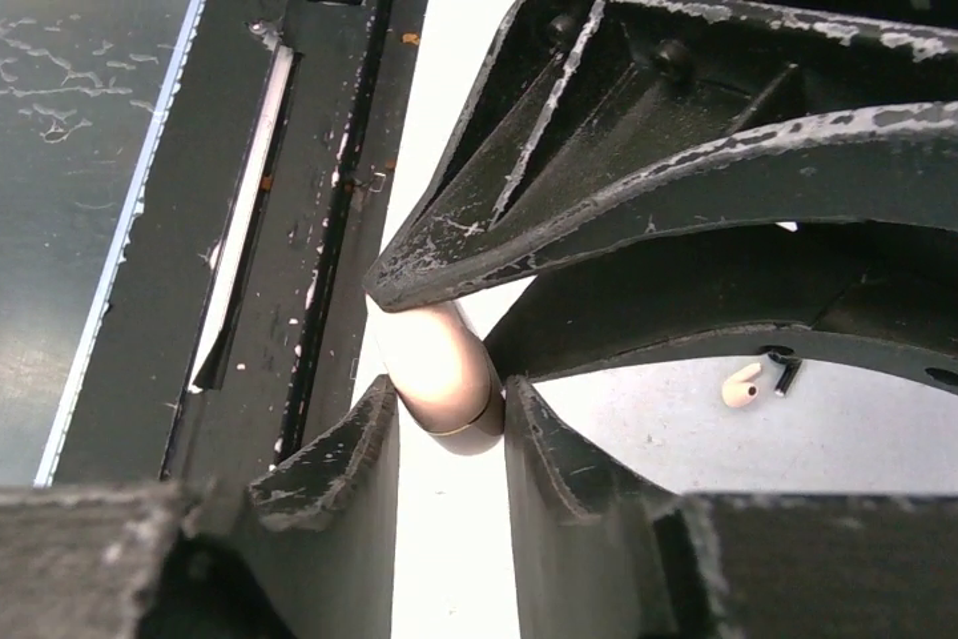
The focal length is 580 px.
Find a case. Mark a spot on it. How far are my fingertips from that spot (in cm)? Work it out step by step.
Where the fingertips would meet: pixel (453, 389), depth ~ 14.9 cm
Case: pixel (433, 361), depth ~ 12.9 cm
Forward = object depth - fingertip depth = 12.9 - 14.9 = -2.0 cm
Right of the fingertips ~ -0.4 cm
Down from the fingertips ~ -0.9 cm
Straight-line distance = sqrt(forward**2 + right**2 + down**2) = sqrt((-2.0)**2 + (-0.4)**2 + (-0.9)**2) = 2.2 cm
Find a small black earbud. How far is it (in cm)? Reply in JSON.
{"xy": [788, 374], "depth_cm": 32.1}
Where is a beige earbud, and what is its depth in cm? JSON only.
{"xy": [741, 386], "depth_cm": 31.1}
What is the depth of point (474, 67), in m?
0.384
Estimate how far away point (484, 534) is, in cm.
30.3
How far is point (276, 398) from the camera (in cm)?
32.2
